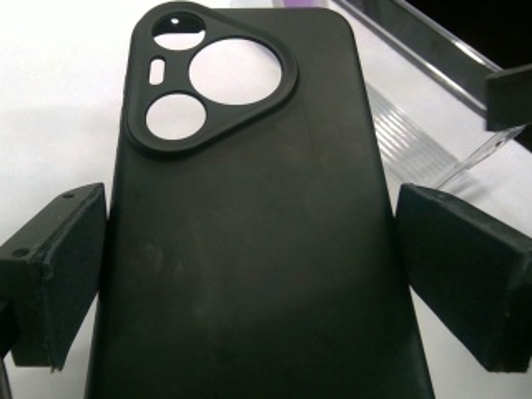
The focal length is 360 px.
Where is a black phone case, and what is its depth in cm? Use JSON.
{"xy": [255, 308], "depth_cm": 8.2}
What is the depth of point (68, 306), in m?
0.074
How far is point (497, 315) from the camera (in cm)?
6.6
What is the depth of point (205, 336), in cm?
8.0
